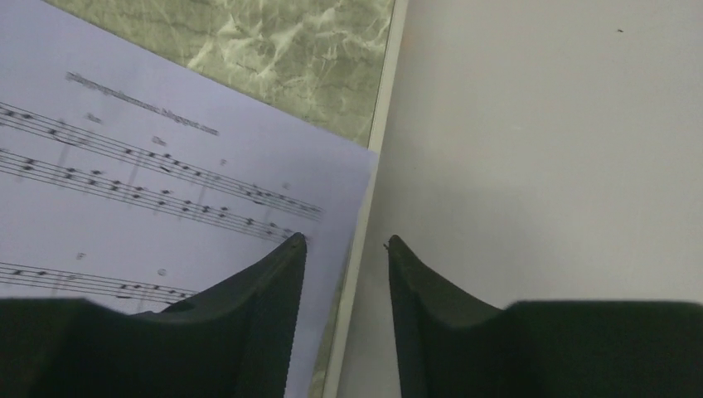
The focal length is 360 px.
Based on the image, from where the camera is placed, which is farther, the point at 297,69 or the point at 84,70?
the point at 297,69

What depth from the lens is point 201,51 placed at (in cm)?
15.3

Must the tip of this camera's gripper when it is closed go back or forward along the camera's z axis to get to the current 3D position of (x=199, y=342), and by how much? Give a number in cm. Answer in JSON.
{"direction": "back", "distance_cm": 9.7}

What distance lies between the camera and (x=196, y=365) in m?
0.06

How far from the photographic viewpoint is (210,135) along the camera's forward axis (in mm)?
158

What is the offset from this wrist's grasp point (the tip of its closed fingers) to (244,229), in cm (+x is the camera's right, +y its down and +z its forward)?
(-4.8, -0.4, 2.2)

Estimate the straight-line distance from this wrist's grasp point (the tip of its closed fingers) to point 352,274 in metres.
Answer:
0.07

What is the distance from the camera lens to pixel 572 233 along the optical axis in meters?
0.15

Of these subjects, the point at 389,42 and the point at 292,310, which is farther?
the point at 389,42

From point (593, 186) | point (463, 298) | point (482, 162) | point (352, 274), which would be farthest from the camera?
point (352, 274)

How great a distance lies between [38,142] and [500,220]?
0.636 ft

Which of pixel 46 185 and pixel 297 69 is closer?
pixel 46 185

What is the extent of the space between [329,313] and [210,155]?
10.8 centimetres

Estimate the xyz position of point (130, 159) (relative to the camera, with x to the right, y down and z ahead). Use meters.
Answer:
(-0.090, -0.015, 0.142)

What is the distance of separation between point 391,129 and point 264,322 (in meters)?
0.16

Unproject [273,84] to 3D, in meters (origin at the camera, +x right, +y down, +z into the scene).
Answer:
(-0.040, -0.054, 0.173)

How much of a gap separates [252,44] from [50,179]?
0.10 metres

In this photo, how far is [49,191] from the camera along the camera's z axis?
0.13m

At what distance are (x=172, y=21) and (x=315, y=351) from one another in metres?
0.18

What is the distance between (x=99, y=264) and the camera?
0.14 meters

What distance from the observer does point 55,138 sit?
12.8cm

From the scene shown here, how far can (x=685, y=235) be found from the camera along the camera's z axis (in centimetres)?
12.3

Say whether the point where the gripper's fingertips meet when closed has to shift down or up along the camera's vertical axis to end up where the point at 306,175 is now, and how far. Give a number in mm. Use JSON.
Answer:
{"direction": "up", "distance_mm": 30}

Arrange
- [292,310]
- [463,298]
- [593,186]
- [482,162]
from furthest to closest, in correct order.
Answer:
[482,162], [593,186], [292,310], [463,298]

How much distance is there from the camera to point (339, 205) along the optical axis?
0.657ft

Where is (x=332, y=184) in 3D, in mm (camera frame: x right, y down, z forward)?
(-14, -7, 196)

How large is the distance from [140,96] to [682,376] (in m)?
0.17
